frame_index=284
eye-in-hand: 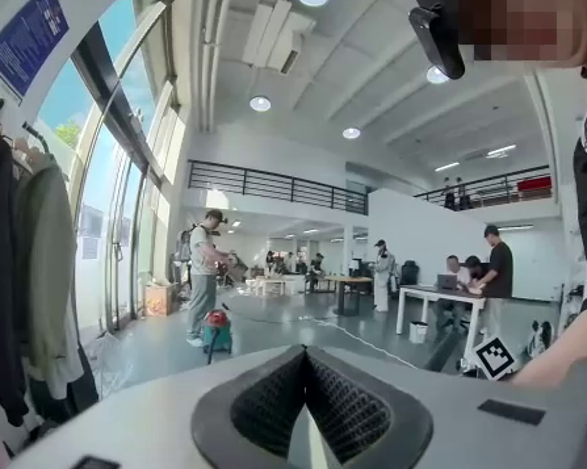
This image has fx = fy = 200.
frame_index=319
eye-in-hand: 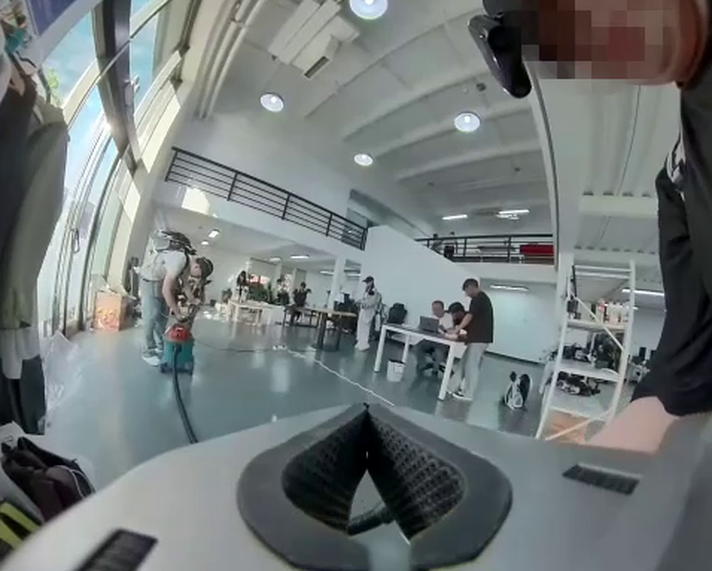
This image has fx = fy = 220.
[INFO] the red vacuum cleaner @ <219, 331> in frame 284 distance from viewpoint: 6.6 ft.
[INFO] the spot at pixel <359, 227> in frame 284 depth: 24.0 ft.
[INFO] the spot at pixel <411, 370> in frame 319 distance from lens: 12.1 ft.
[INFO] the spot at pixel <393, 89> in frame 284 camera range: 16.8 ft.
